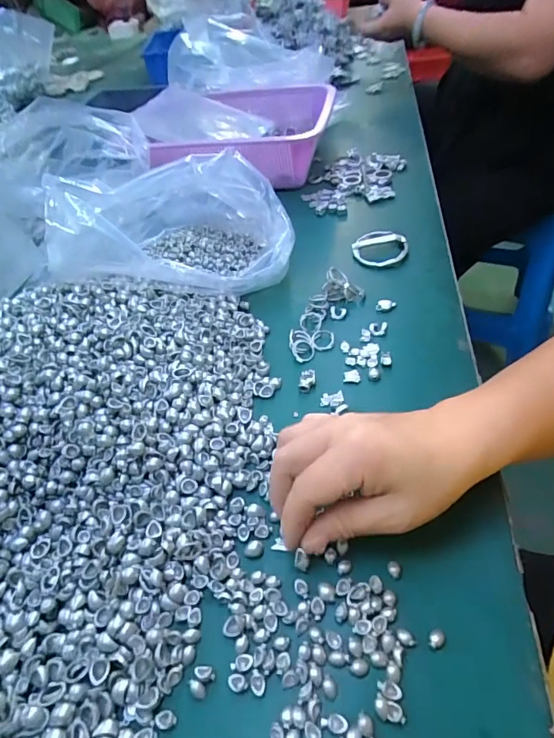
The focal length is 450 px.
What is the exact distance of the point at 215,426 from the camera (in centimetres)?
34.1

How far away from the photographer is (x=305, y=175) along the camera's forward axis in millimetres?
613

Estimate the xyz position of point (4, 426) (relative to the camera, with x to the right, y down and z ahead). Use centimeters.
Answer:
(-20.0, 4.3, 33.3)

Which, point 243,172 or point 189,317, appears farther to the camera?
point 243,172

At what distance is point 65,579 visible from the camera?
0.279 m

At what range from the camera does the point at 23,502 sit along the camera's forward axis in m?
0.317

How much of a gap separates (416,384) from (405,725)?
22.8 cm

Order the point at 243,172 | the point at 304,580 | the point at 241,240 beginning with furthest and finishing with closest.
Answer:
the point at 241,240
the point at 243,172
the point at 304,580

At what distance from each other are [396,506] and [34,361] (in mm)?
296

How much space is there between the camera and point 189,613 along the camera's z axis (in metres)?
0.265

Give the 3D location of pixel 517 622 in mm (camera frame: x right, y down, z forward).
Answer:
(129, 136, 243)

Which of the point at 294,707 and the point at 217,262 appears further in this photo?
the point at 217,262

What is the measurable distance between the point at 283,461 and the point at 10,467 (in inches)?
8.17

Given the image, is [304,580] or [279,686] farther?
[304,580]

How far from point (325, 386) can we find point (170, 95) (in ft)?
2.065

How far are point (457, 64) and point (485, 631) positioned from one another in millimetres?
895

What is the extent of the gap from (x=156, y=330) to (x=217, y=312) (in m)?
0.068

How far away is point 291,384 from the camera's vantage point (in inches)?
15.03

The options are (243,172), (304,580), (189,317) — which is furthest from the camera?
(243,172)

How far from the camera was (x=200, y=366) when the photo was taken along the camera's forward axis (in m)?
0.384

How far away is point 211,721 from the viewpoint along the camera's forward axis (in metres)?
0.230

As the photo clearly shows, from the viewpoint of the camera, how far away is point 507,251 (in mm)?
1231

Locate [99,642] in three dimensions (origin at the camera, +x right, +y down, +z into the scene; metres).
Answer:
(-0.098, 0.151, 0.251)
